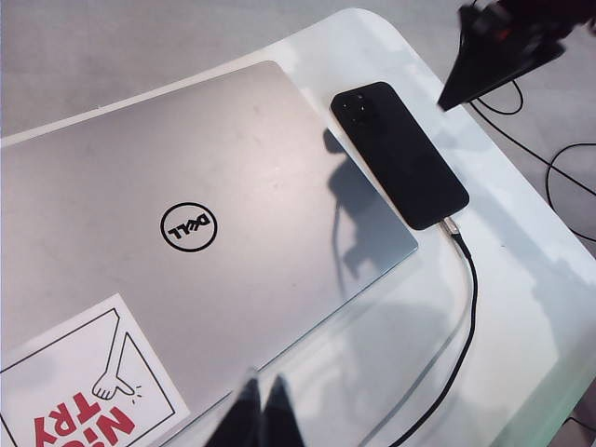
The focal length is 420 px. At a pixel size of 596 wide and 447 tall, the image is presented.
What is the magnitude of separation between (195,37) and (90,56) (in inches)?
12.20

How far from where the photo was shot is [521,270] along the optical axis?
421 mm

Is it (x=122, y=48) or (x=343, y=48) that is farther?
(x=122, y=48)

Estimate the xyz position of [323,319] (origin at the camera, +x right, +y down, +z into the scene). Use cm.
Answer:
(1.3, 7.1, 31.7)

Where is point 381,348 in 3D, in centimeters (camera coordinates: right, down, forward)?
(6.1, 10.0, 34.0)

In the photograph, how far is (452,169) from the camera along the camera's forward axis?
0.45 metres

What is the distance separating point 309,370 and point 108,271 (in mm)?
158

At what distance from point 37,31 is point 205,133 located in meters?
1.13

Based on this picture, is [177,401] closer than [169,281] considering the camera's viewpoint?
Yes

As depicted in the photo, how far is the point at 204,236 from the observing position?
31.3 cm

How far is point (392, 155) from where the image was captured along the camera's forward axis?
41.3 cm

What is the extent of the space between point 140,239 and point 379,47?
1.177 feet

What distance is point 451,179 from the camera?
430mm

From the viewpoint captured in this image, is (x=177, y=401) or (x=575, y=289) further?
(x=575, y=289)

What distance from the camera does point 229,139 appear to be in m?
0.36

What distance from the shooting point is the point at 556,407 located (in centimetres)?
36.7

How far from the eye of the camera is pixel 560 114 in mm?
1612

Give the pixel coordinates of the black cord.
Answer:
(474, 302)
